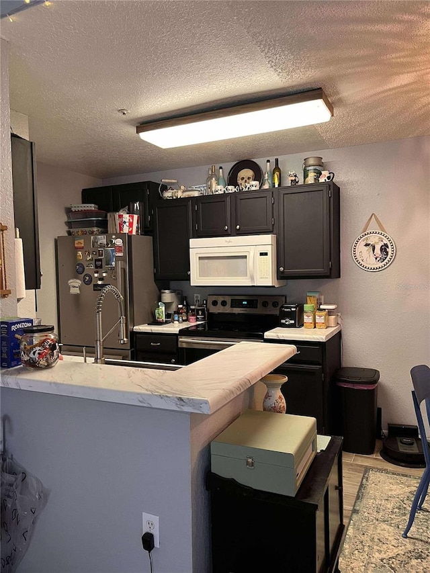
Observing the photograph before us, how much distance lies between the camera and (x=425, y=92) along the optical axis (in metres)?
2.62

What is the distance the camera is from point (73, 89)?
2.49 metres

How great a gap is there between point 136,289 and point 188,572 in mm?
2971

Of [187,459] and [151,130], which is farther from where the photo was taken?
[151,130]

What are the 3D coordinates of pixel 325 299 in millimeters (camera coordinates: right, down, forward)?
(1019, 124, 4055)

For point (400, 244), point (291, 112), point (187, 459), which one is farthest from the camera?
point (400, 244)

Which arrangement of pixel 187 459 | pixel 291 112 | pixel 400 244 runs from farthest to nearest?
pixel 400 244
pixel 291 112
pixel 187 459

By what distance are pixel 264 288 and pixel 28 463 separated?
2853 millimetres

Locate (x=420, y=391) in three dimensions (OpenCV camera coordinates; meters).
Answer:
(1.08, 0.55, 2.31)

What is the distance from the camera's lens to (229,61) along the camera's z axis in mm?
2213

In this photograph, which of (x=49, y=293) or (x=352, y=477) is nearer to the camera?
(x=352, y=477)

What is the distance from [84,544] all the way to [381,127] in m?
3.26

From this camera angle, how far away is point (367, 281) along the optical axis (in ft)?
12.8

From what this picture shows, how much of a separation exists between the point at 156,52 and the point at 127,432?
68.0 inches

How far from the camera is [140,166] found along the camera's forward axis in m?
4.46

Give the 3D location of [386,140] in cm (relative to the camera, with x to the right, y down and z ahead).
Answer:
(144, -123, 370)

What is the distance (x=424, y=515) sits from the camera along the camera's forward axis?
2.64m

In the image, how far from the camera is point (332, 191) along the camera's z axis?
3.70 metres

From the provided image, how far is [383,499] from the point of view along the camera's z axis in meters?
2.85

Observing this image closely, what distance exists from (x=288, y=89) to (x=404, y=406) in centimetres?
280

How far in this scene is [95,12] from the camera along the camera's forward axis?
176 centimetres

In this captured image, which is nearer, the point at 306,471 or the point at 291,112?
the point at 306,471

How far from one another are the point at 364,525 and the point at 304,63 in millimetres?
2599
